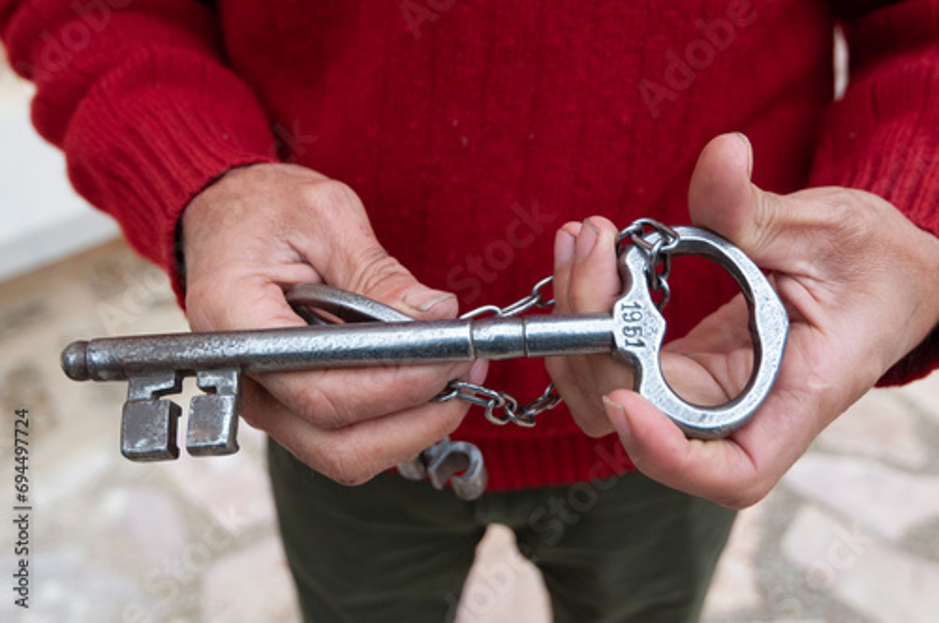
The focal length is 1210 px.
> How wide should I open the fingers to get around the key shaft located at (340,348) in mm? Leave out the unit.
14
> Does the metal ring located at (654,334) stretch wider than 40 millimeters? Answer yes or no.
yes
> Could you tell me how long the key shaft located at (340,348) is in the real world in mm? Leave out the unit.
188
